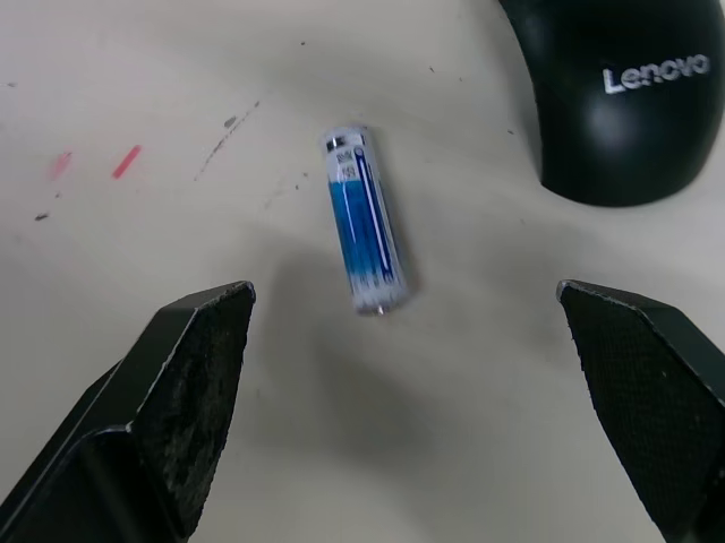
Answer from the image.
Q: Work out how far the battery at (365,218) is from the camera's viewpoint.
a) 11.7cm
b) 8.0cm
A: a
Q: Please report the distance between the lens and the point at (523,20).
a) 11.8cm
b) 18.7cm
A: a
Q: Measure how far the battery at (365,218) and the point at (501,103) are from each other.
a) 5.6cm
b) 2.7cm
A: a
